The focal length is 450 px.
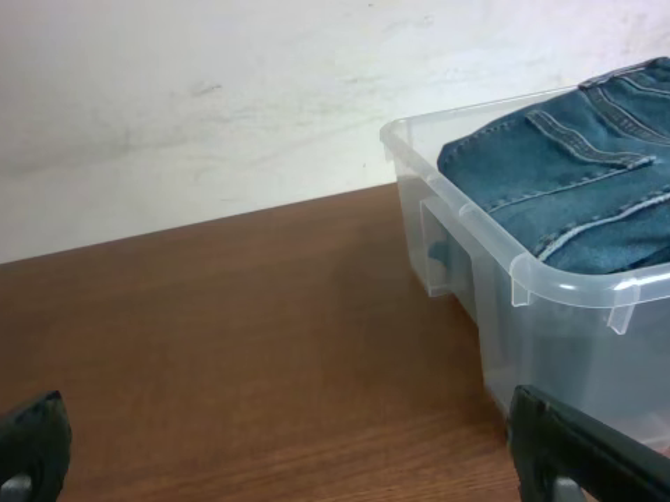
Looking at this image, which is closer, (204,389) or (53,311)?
(204,389)

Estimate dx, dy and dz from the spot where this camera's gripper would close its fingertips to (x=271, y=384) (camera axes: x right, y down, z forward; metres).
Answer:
(-0.039, 0.066, 0.243)

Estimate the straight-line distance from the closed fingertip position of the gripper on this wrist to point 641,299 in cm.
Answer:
15.5

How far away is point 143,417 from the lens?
32.0 cm

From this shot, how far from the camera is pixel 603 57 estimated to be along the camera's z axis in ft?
2.058

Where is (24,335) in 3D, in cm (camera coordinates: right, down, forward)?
(-31.6, 8.6, 42.9)

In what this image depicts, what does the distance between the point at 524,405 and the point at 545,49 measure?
0.633 m

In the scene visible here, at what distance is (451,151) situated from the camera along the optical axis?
39.4cm

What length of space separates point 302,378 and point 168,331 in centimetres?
14.9

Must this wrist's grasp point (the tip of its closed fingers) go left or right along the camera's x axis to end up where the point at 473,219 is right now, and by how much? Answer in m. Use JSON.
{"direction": "right", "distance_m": 0.083}

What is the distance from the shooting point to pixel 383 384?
326 mm

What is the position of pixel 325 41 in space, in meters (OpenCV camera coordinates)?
(-0.012, -0.253, 0.547)

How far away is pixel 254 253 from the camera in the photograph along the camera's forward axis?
0.519 metres

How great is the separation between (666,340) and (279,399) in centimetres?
22.6

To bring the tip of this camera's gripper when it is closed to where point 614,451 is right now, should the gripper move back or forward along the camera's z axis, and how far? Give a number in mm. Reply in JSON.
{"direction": "back", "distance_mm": 25}

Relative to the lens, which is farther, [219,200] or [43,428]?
[219,200]

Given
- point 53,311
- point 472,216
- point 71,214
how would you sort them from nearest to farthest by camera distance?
point 472,216 → point 53,311 → point 71,214

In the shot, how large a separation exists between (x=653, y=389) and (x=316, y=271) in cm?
29.6

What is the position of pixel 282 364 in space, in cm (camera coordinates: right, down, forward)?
(-4.2, 8.9, 35.4)

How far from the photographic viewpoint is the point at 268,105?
0.565m

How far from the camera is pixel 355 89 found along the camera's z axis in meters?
0.580

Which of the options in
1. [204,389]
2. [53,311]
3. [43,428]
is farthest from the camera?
[53,311]

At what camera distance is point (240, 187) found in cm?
60.6

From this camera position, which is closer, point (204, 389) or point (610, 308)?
point (610, 308)

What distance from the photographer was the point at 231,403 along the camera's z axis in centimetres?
32.4

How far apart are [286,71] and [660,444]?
49.6 centimetres

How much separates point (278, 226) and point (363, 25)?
10.36 inches
